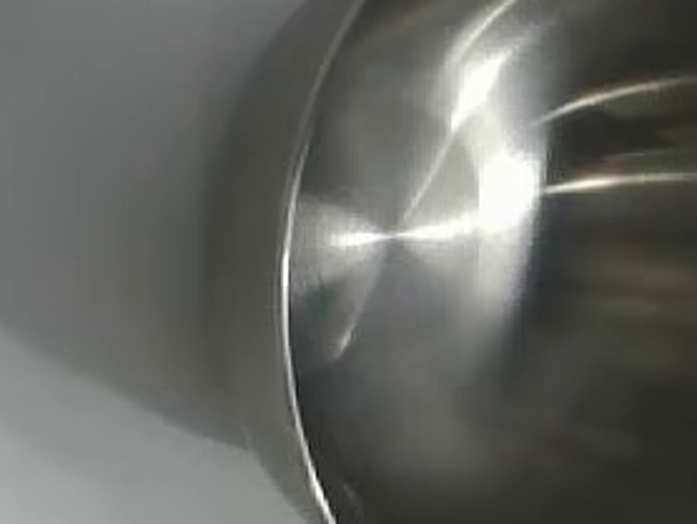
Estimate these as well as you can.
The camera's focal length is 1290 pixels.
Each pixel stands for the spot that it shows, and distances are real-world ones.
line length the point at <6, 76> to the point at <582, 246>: 19 cm
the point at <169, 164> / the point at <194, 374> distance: 6 cm
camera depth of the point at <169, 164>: 38 cm
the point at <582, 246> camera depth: 41 cm
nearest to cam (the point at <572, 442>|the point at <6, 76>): the point at <6, 76>
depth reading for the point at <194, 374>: 39 cm
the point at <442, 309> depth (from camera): 42 cm
